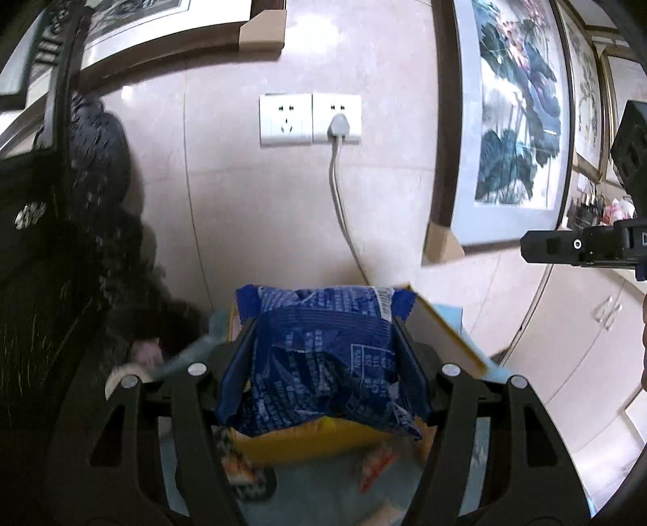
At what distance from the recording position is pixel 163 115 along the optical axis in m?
0.298

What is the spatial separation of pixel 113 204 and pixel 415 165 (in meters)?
0.532

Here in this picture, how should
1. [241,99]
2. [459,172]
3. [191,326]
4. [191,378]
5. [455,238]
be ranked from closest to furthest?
[191,378] → [241,99] → [191,326] → [459,172] → [455,238]

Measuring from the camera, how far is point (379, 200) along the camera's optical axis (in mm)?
455

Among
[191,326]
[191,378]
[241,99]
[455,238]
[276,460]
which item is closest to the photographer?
[191,378]

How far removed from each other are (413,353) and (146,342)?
1.645 feet

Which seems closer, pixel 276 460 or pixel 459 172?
pixel 276 460

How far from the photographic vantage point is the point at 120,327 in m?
0.336

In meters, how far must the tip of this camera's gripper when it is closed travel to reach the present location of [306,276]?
0.364

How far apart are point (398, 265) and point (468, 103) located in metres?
0.387

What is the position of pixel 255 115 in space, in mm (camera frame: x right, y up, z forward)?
(-107, 227, 341)

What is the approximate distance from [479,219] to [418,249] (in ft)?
0.563

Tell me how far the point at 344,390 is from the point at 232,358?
0.142ft

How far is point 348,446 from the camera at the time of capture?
0.777 ft

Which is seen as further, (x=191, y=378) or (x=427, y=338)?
(x=427, y=338)

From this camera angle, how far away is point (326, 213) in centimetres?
44.4

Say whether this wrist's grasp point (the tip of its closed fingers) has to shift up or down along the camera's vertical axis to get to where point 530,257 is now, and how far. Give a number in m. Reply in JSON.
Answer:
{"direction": "up", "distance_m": 0.035}

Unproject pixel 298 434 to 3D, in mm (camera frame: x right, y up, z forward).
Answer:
(-23, -172, 196)

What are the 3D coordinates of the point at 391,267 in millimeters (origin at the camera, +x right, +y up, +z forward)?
(151, -20, 532)

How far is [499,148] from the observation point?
1.399 ft

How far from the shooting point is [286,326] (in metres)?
0.094

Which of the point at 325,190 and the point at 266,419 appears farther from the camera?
the point at 325,190

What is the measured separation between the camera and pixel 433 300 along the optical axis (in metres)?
0.618

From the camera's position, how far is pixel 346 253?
49.1cm

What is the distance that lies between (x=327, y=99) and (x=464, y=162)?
294 millimetres

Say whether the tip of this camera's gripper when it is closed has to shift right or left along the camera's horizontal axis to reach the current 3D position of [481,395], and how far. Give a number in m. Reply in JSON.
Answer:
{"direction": "right", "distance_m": 0.053}

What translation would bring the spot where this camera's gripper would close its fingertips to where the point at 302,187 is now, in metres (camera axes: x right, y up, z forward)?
(-0.034, 0.155, 0.283)
